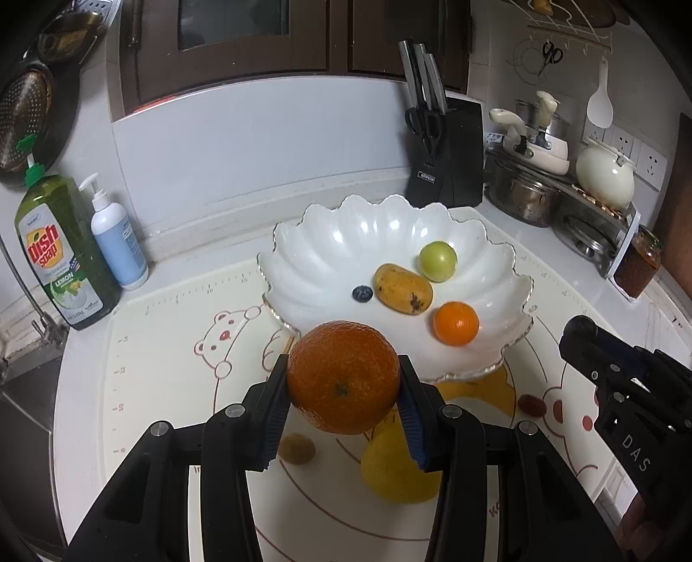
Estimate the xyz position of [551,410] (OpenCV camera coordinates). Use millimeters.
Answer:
(216, 120, 192)

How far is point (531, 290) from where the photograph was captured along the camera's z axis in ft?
0.712

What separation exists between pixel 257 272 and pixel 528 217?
571 millimetres

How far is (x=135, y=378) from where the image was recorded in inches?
8.49

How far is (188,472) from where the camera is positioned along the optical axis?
0.060 metres

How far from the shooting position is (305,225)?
322 mm

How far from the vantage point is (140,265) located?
12.35 inches

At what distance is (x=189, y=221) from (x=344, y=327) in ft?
1.287

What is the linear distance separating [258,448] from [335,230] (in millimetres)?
308

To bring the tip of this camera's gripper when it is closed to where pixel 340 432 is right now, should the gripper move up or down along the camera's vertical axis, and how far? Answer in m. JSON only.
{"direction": "down", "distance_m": 0.019}

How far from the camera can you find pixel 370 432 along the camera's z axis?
19.7 cm

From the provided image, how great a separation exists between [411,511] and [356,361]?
15.7 cm

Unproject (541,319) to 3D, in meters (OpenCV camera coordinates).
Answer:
(0.267, 0.034, 0.284)

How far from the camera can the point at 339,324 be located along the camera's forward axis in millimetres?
105

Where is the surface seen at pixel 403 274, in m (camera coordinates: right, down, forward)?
(0.064, -0.020, 0.275)

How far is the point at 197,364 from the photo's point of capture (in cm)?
23.9

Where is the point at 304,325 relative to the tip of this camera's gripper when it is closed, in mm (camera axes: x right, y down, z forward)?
(-35, -6, 107)

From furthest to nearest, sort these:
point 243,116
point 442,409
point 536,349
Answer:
point 243,116 → point 536,349 → point 442,409

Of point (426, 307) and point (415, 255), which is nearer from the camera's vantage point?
point (426, 307)

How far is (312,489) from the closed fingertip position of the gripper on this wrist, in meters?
0.120

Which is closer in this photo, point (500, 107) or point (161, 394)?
point (161, 394)

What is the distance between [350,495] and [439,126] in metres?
0.487

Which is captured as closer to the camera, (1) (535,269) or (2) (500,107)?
(1) (535,269)

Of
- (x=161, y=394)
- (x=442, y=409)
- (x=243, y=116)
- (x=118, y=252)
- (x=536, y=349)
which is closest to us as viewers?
(x=442, y=409)

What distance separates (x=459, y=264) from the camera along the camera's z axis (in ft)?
1.072

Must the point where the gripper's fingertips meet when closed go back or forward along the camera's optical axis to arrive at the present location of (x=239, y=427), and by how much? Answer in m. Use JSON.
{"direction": "back", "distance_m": 0.063}

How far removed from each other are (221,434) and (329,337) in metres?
0.052
